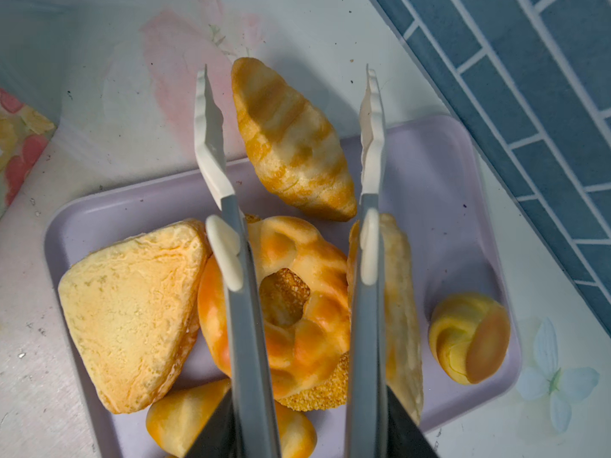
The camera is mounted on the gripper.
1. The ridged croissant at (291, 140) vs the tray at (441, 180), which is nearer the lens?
the ridged croissant
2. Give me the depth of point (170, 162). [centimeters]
24.2 centimeters
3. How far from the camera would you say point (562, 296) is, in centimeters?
32.5 centimeters
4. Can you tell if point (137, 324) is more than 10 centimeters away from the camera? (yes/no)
yes
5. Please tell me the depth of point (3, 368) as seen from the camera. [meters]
0.211 meters
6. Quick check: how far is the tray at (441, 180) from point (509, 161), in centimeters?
8.0 centimeters
